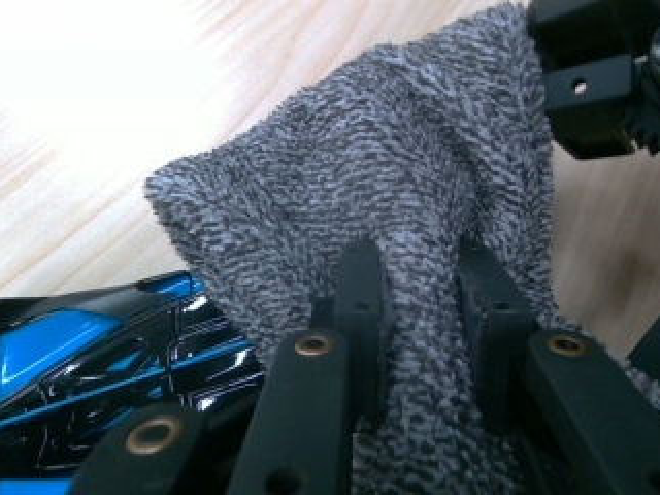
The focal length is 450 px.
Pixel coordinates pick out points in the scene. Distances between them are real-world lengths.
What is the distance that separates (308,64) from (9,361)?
15.4 centimetres

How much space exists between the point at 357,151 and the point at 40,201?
0.14 m

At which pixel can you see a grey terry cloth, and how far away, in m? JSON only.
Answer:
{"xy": [397, 155], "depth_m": 0.094}

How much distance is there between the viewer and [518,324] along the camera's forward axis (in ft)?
0.23

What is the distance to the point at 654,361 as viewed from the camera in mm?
93

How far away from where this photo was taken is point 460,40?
0.318ft

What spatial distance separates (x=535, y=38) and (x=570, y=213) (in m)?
0.09

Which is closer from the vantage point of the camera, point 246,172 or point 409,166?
point 409,166

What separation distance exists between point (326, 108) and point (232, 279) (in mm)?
47

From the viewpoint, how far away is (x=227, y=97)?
0.20 meters

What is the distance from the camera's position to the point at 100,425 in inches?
4.38

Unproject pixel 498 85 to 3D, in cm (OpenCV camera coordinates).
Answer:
(3.6, -3.5, 9.3)

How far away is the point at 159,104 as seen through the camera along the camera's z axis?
19.6 centimetres

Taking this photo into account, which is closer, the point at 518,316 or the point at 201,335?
the point at 518,316

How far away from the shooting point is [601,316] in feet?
0.46

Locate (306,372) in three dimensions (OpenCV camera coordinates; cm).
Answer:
(-0.3, 1.8, 6.4)

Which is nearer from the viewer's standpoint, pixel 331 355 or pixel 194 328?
pixel 331 355

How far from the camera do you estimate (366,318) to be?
2.83 inches
